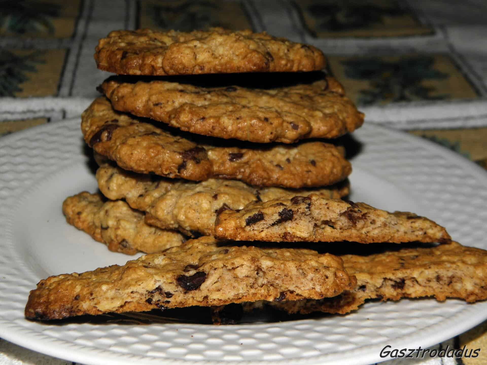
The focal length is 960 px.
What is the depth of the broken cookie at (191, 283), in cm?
29.9
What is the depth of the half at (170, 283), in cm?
29.9
